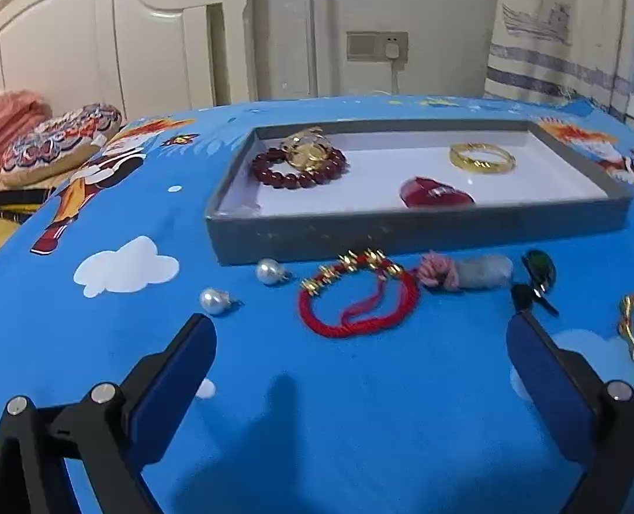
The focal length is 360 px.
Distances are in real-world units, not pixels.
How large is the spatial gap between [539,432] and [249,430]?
0.112 m

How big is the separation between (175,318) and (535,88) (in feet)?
2.592

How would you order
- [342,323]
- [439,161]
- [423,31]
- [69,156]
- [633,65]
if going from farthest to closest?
1. [423,31]
2. [69,156]
3. [633,65]
4. [439,161]
5. [342,323]

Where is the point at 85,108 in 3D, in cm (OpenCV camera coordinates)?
(-62.5, -36.1, 74.8)

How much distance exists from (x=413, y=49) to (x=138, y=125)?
771 mm

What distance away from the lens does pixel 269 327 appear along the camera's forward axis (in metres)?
0.172

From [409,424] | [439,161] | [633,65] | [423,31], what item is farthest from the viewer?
[423,31]

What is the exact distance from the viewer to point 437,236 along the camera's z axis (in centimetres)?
19.7

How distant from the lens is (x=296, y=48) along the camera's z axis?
88.6 centimetres

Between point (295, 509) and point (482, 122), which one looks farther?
point (482, 122)

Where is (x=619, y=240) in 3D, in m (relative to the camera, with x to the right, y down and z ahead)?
(0.216, -0.005, 0.193)

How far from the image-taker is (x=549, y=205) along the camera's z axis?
7.22 inches

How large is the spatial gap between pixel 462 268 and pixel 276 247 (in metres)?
0.101

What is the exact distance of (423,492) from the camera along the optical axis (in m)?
0.101

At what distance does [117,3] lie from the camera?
2.476ft

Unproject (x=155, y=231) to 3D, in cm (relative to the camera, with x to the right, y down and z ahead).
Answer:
(-12.1, -1.6, 25.0)

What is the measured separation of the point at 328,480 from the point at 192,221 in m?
0.203

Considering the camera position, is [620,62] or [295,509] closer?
[295,509]

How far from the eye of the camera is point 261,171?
29.0 cm

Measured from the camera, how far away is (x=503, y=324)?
15.7cm

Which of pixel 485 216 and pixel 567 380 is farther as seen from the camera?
pixel 485 216

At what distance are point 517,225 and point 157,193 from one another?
0.288 m

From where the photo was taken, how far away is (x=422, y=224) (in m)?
0.191
